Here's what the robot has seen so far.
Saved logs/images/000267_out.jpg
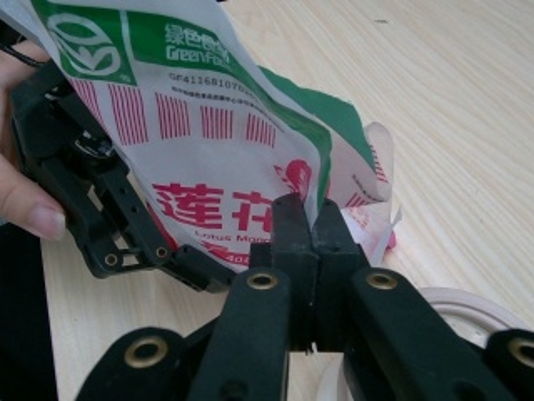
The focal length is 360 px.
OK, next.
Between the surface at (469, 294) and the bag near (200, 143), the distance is 5 inches.
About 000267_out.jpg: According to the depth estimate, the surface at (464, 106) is 13 inches from the camera.
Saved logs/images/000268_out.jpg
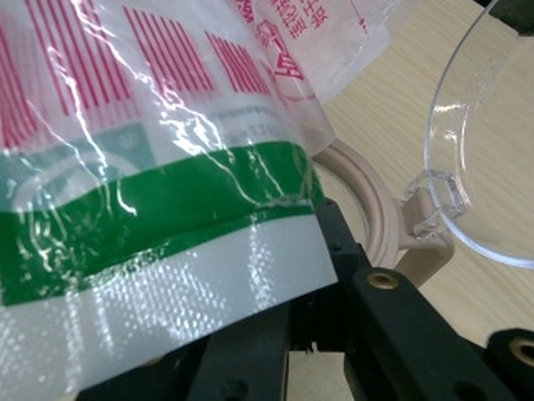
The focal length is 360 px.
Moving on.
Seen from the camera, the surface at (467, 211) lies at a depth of 4 inches.
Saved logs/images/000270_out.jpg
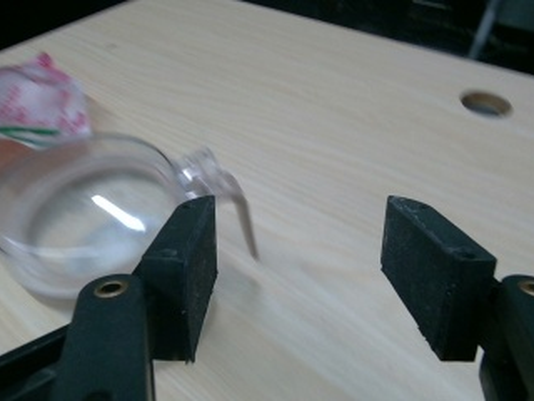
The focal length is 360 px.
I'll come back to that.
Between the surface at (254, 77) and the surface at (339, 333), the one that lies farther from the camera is the surface at (254, 77).
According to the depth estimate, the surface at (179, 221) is 3 inches from the camera.
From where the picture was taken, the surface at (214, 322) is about 9 inches away.
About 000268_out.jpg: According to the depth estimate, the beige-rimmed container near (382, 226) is 5 inches from the camera.
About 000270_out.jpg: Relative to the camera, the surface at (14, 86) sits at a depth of 12 inches.
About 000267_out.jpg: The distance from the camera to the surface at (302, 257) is 3 inches.
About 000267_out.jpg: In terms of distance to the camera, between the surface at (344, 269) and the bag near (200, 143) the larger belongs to the bag near (200, 143).
